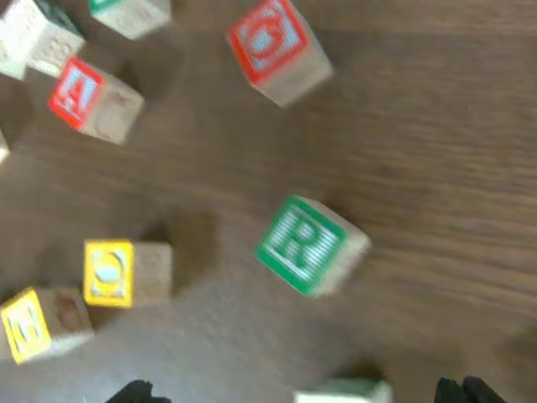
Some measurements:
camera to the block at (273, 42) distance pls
20.3 cm, roughly.
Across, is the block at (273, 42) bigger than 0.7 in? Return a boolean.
True
